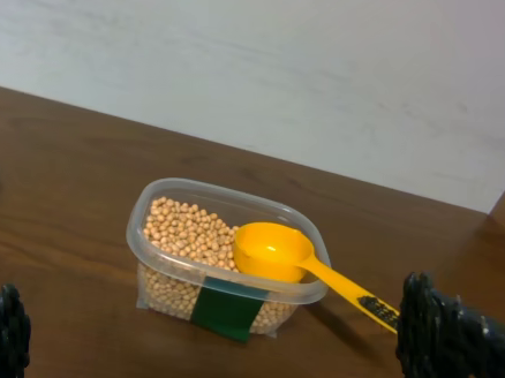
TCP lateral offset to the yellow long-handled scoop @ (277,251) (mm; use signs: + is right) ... 59
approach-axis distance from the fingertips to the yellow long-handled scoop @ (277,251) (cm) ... 19.3
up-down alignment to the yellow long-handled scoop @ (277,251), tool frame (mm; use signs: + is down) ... 107
